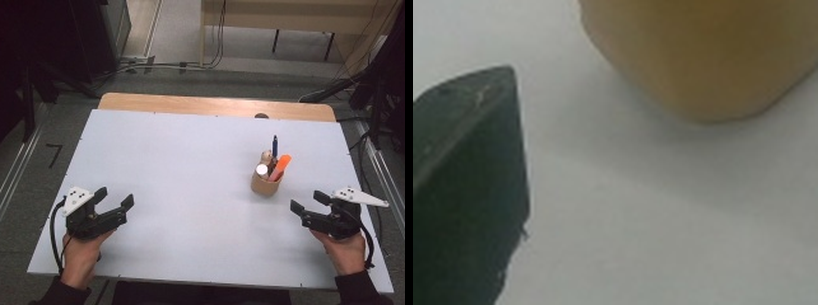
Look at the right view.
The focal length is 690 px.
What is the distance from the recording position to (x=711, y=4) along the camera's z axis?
162 millimetres

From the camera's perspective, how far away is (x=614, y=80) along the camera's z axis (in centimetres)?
22.8

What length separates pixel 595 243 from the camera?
0.640 feet

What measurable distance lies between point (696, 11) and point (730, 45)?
0.053 feet

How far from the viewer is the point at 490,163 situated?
90 millimetres

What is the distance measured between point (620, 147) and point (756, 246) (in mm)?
55

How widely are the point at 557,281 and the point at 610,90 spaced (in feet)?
0.215

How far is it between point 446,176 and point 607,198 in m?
0.124

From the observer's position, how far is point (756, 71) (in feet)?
0.595

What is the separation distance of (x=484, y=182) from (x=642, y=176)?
0.116 metres

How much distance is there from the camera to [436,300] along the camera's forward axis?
7.8 centimetres

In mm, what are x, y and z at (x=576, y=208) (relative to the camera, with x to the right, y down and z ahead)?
(-10, 16, 204)

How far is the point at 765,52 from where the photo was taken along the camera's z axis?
178 mm

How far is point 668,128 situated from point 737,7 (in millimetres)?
55

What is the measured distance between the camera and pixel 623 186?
20.3cm

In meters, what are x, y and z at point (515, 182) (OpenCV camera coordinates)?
(-0.013, 0.004, 0.098)

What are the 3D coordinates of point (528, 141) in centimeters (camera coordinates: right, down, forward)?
(-2.6, -0.4, 22.5)

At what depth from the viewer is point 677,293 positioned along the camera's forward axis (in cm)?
17.8
